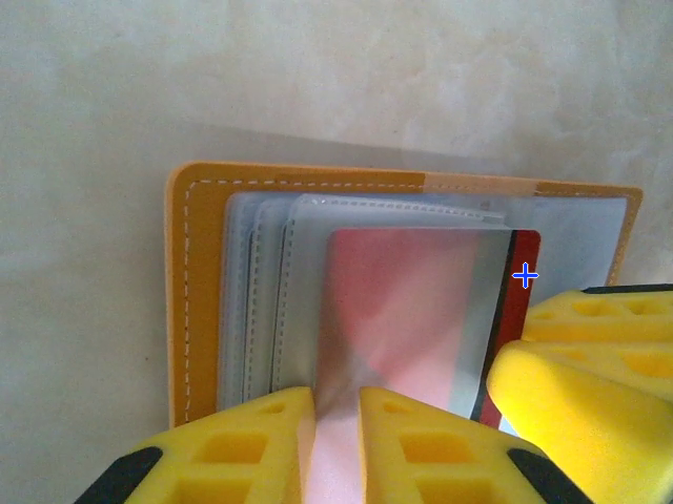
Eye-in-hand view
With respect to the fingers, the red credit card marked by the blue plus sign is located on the right.
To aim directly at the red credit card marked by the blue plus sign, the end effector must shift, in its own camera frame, up.
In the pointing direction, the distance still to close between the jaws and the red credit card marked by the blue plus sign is 2.0 centimetres.
